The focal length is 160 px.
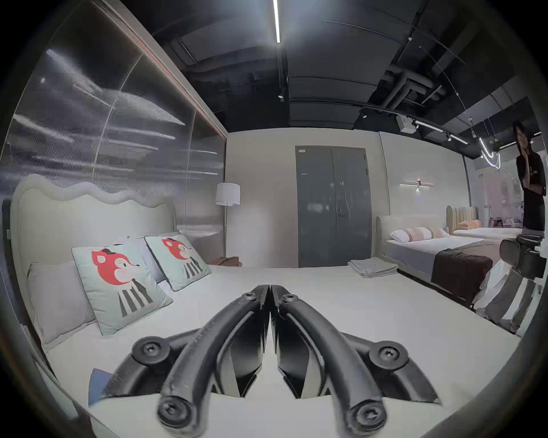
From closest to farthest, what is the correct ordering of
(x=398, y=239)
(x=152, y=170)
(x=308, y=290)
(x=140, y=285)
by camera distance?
1. (x=140, y=285)
2. (x=308, y=290)
3. (x=152, y=170)
4. (x=398, y=239)

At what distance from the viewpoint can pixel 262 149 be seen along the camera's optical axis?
2957mm

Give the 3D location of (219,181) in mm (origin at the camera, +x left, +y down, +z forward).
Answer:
(994, -674, 2770)

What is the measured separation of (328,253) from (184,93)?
3.411 metres

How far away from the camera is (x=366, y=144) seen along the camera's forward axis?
9.095ft

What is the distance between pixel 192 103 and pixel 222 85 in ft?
4.677

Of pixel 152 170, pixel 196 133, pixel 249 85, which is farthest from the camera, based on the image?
pixel 249 85

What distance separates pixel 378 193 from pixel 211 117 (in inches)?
131.69

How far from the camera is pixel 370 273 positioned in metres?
0.934

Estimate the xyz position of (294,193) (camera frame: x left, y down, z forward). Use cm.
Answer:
(-37.0, -45.4, 289.4)

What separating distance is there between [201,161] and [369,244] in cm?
325.8

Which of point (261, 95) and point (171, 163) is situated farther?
point (261, 95)

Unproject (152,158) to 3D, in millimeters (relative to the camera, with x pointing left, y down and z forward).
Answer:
(1138, -566, 1171)

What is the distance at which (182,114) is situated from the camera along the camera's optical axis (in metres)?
1.547

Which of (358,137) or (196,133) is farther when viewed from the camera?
(358,137)

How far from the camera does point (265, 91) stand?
111.98 inches

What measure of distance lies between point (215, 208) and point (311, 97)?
2.388 metres

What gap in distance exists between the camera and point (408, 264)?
1.722m

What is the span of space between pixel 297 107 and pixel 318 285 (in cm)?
267.5

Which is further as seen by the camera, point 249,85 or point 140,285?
point 249,85

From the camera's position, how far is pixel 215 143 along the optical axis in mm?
2588

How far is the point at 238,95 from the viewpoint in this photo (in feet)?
9.598

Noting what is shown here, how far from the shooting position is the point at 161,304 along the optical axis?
57.4 cm
